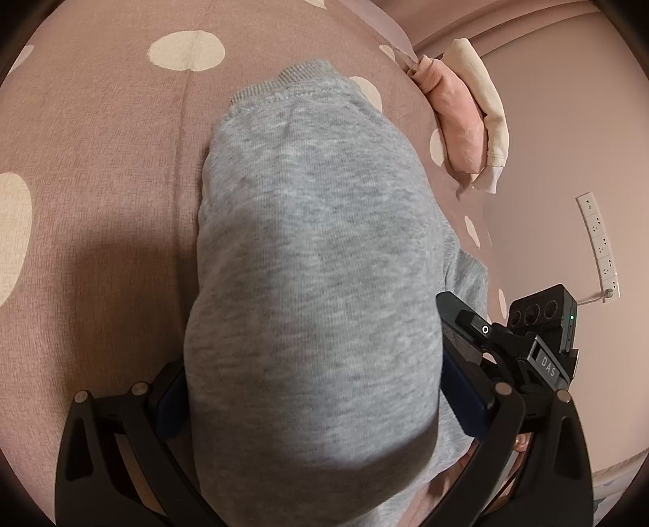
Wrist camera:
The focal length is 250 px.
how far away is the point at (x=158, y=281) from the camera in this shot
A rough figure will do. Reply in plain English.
From where the picture was taken, the point at (x=158, y=281) is about 89 millimetres away.
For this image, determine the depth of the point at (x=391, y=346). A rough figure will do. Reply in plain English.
From the lens, the point at (x=391, y=346) is about 66 millimetres away.
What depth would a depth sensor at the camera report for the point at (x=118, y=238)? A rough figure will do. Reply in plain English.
Measured from the camera, the point at (x=118, y=238) is 79 millimetres away.
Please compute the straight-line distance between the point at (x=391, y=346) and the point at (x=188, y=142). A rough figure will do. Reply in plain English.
Taking depth into account, the point at (x=391, y=346) and the point at (x=188, y=142) are 134 millimetres apart.
